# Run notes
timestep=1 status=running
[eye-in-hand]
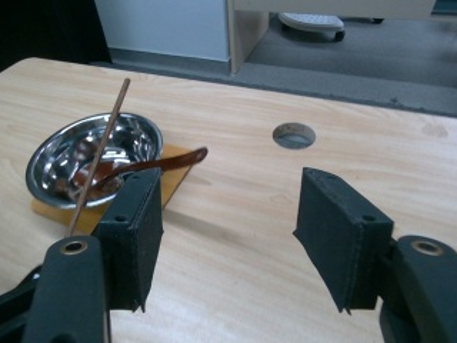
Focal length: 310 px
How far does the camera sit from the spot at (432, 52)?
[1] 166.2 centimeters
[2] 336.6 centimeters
[1]
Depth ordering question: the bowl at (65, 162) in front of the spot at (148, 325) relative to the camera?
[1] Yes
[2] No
[2]
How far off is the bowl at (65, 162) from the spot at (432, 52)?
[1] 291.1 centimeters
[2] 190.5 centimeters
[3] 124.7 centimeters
[2]
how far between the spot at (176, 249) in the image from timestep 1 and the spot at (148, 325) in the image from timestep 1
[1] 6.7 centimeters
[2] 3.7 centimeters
[1]
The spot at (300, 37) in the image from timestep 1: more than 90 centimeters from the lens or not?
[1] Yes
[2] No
[1]
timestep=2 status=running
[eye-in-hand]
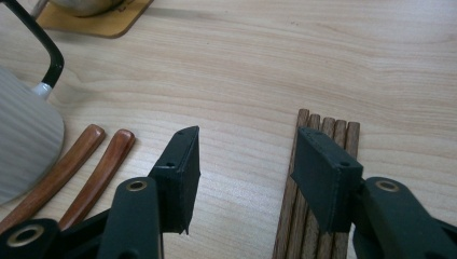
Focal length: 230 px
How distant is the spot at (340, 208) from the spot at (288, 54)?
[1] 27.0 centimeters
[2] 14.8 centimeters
[2]
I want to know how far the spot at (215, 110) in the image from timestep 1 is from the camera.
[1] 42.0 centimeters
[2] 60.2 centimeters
[1]
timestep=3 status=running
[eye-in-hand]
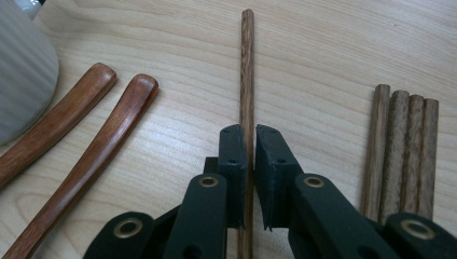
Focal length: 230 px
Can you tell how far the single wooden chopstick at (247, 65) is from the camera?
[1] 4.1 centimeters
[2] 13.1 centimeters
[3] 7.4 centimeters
[2]
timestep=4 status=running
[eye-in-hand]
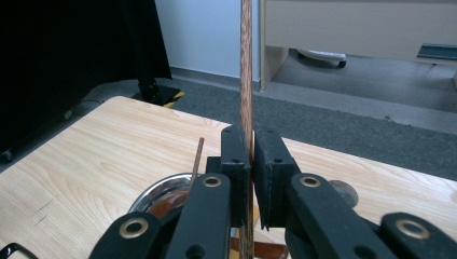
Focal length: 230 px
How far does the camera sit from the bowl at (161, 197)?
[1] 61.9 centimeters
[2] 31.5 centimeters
[2]
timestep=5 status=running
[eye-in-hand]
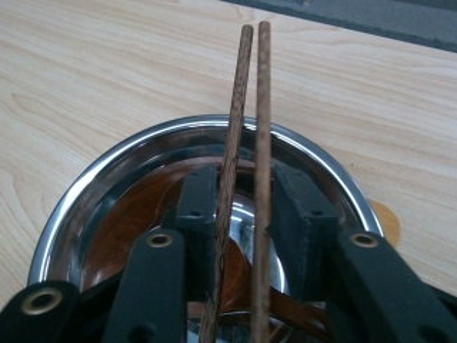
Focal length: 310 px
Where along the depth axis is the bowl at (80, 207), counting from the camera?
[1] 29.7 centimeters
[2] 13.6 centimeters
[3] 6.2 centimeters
[2]
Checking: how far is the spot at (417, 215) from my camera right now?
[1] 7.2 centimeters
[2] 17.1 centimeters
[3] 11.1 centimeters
[2]
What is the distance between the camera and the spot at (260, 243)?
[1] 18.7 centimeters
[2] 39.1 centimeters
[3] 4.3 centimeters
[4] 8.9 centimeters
[4]
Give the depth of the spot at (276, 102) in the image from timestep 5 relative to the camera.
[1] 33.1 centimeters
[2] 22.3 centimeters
[2]
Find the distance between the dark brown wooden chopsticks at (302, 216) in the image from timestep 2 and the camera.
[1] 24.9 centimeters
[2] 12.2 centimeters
[2]
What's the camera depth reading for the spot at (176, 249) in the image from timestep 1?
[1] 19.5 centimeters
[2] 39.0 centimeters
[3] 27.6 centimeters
[3]
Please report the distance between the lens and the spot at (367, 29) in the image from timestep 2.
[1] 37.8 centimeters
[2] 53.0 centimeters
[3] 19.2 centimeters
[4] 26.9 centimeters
[3]
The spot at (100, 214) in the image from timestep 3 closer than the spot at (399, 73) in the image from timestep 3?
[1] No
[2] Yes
[2]
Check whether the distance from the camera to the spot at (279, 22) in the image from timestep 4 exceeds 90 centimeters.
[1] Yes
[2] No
[1]
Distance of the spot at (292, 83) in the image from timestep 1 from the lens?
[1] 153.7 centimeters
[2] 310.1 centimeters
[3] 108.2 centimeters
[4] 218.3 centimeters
[1]
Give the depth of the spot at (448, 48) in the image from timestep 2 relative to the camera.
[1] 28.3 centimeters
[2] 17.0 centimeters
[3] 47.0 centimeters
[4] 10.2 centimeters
[2]
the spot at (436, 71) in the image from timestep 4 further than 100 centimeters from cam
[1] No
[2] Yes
[2]
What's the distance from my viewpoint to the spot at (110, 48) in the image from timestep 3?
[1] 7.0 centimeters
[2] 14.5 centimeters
[2]
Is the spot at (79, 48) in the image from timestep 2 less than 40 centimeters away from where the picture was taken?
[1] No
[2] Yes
[2]
